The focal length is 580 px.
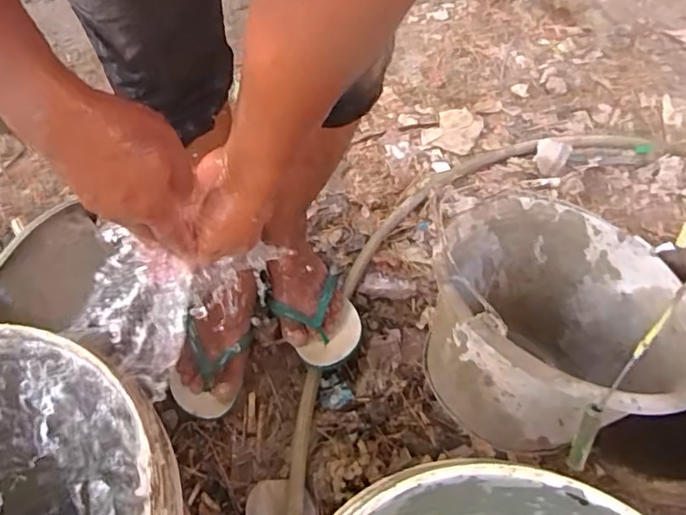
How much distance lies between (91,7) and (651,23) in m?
1.249

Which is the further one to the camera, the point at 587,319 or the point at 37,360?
the point at 587,319

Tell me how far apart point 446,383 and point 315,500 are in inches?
8.63

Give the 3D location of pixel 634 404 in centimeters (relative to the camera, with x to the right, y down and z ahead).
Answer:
(26.8, 13.7, 60.6)

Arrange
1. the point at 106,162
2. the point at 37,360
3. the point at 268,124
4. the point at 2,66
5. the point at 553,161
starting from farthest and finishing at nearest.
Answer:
the point at 553,161 → the point at 37,360 → the point at 268,124 → the point at 106,162 → the point at 2,66

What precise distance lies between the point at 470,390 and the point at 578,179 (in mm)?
526

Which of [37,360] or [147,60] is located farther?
[147,60]

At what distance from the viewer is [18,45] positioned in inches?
12.37

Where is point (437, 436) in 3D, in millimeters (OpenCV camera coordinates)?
(115, 230, 795)

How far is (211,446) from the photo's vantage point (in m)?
0.776

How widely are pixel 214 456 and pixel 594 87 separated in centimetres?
100.8

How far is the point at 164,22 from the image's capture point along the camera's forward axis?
1.655ft

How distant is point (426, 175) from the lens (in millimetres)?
1081

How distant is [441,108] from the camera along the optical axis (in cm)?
120.2

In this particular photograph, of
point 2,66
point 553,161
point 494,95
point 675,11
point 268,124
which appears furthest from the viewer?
point 675,11

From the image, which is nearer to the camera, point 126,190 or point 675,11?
point 126,190

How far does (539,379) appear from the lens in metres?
0.601

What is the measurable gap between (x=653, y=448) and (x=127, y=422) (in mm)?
702

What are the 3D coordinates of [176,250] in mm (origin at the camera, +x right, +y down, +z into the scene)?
(-142, -6, 478)

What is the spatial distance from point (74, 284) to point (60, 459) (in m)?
0.336

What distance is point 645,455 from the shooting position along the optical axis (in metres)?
0.838

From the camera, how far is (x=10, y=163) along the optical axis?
1.040m

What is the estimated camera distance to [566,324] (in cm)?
85.7
